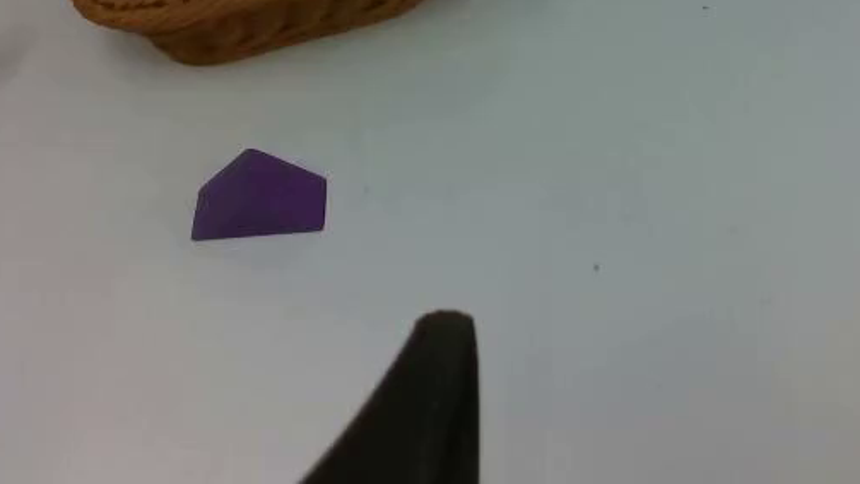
gripper aperture needed for the block? Tell me briefly.
=> 59 mm, roughly.
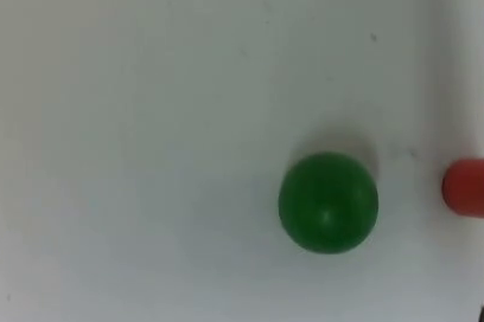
gripper aperture needed for the ball? Tell me briefly.
=> 43 mm, roughly.
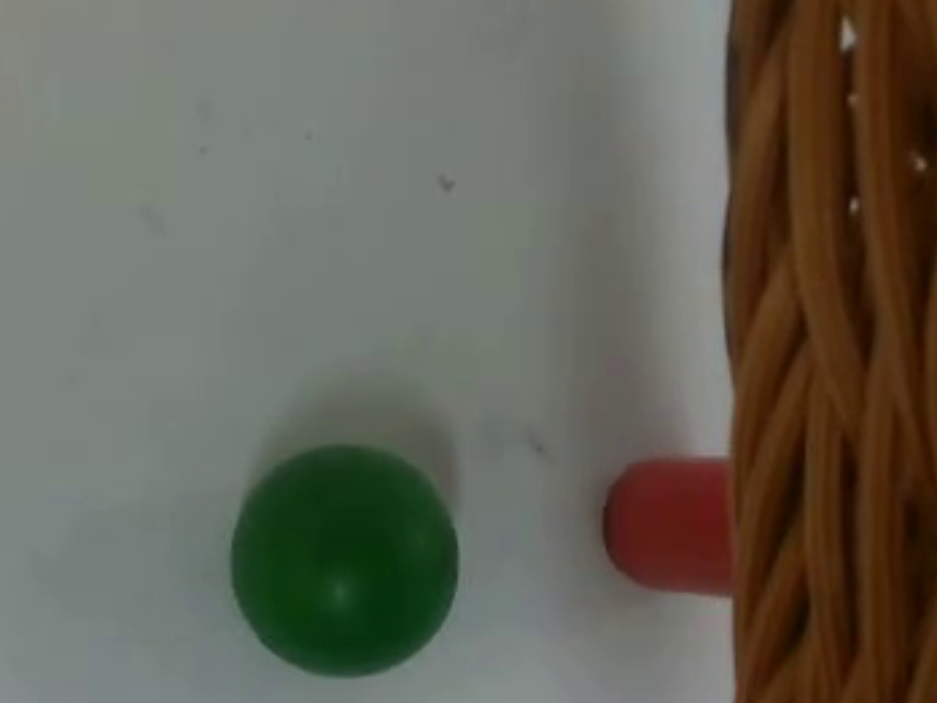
gripper aperture needed for the green ball? Tell me briefly.
=> 43 mm, roughly.
